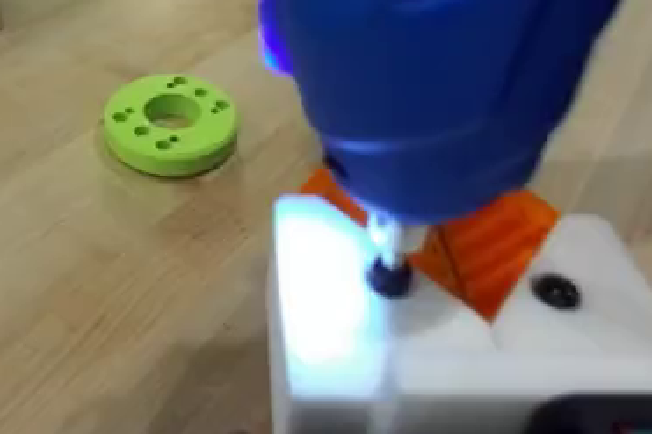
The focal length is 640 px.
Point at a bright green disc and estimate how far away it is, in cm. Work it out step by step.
Pixel: (171, 122)
Edge pixels: (104, 125), (236, 125)
Size in the image = 236 − 104 = 132 px
Real size ≈ 8.4 cm
Depth = focal length × real size / size in the image = 640 × 8.4 / 132 = 40.7 cm
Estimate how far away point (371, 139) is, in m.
0.115
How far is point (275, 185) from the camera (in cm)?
40.8
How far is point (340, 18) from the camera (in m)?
0.103
